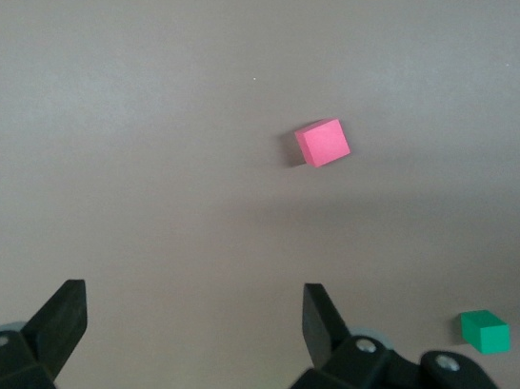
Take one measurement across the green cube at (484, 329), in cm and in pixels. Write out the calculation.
Physical size ≈ 7.3 cm
Opposite edges: (483, 310), (487, 353)
Size in pixels = √((487 - 483)² + (353 - 310)²) = 43 px
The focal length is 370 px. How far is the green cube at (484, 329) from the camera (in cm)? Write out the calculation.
Depth = focal length × physical size / size in pixels = 370 × 7.3 / 43 = 62.8 cm
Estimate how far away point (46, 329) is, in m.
0.120
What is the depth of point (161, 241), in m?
0.656
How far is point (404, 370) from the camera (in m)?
0.101
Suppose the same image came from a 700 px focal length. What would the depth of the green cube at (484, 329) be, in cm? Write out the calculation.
Depth = focal length × physical size / size in pixels = 700 × 7.3 / 43 = 118.8 cm
